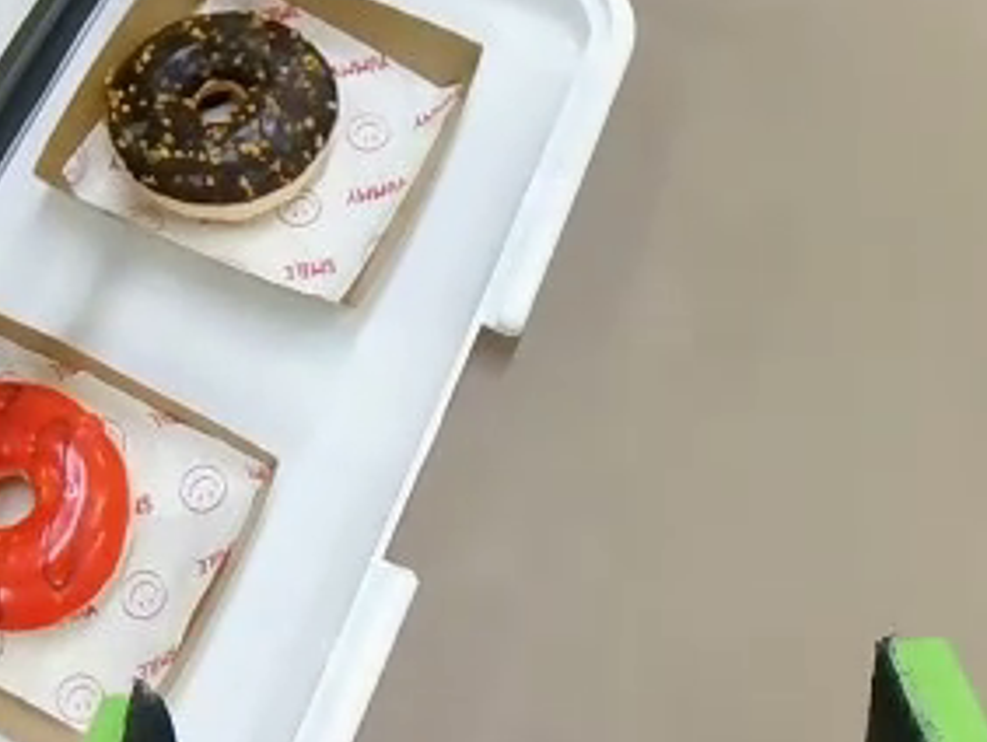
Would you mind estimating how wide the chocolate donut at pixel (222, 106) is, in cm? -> ~8.9 centimeters
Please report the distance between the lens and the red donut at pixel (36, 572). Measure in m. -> ~0.424 meters
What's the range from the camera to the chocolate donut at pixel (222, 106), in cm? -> ~50.5 centimeters
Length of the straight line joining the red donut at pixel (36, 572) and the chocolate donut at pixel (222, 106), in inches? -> ~7.9 inches
